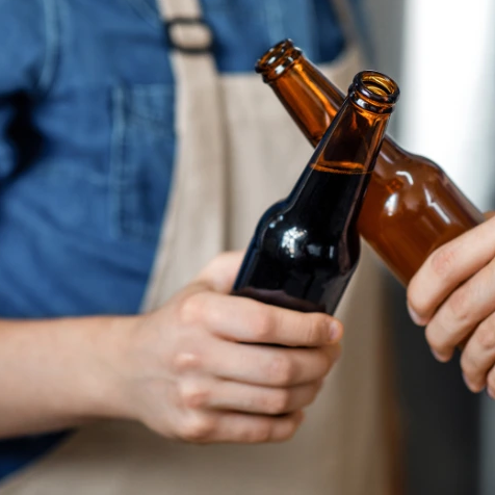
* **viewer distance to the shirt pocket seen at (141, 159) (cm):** 92.8
